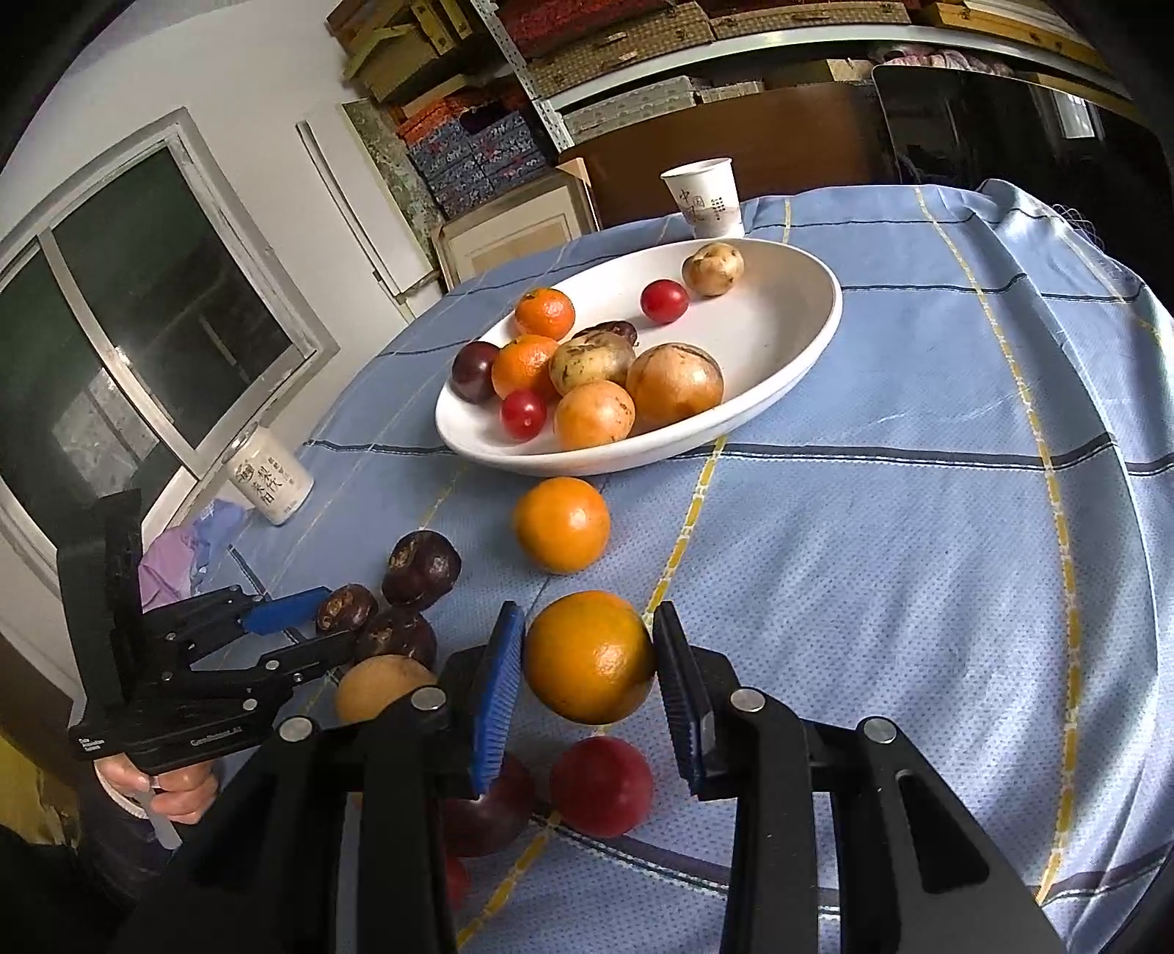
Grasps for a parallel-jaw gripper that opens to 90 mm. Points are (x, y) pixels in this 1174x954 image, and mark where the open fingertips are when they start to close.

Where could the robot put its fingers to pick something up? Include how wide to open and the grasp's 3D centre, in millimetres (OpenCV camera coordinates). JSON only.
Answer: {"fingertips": [[590, 868], [641, 713]], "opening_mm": 53, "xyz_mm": [8, 87, 115]}

